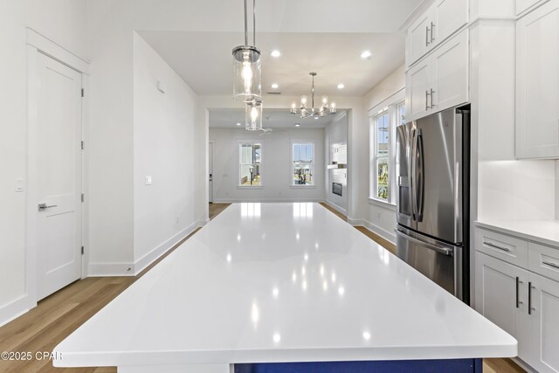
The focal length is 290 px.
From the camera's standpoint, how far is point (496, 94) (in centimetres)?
204

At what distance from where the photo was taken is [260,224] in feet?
6.31

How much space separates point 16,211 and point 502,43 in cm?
393

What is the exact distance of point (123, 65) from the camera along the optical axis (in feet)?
11.0

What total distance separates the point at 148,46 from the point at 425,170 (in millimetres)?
3574

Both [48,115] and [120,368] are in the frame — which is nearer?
[120,368]

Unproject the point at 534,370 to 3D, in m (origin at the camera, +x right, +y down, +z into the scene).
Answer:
(1.45, 1.05, 1.67)

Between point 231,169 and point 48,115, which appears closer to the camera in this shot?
point 48,115

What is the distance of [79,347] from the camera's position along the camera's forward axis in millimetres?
563

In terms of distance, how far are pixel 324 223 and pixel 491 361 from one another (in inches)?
53.7

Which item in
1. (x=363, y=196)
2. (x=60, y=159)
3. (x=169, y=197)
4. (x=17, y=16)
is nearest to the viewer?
(x=17, y=16)

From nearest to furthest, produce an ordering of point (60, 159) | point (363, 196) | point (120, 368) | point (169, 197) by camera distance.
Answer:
point (120, 368) < point (60, 159) < point (169, 197) < point (363, 196)

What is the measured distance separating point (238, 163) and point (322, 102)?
629 cm

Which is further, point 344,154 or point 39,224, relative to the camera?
point 344,154

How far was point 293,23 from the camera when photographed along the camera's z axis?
3457 millimetres

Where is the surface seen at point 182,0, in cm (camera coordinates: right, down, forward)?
(-113, -215, 339)

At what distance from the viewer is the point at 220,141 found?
10.4m

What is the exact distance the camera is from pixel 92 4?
10.9 feet

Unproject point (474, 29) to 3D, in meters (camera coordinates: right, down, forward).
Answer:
(1.38, -1.11, 2.07)

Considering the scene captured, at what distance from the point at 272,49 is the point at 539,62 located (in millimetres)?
2842

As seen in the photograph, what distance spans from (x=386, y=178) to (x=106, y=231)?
4593mm

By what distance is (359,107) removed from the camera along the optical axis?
20.7ft

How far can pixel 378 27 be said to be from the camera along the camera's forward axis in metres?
3.45
